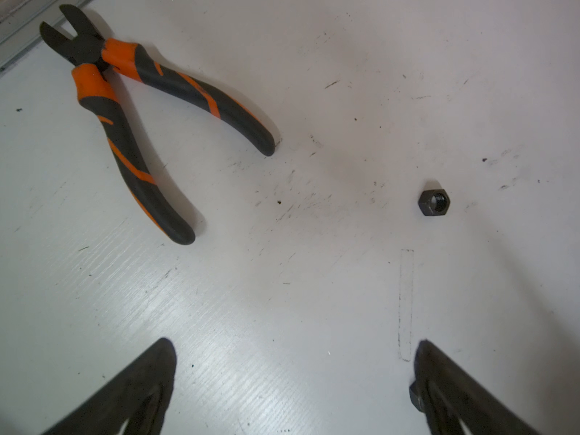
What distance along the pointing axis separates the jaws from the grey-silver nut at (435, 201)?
12 centimeters
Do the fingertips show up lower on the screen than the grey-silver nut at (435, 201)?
yes
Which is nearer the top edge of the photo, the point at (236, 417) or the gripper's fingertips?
the gripper's fingertips
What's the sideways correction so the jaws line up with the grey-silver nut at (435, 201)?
right: 12 centimeters
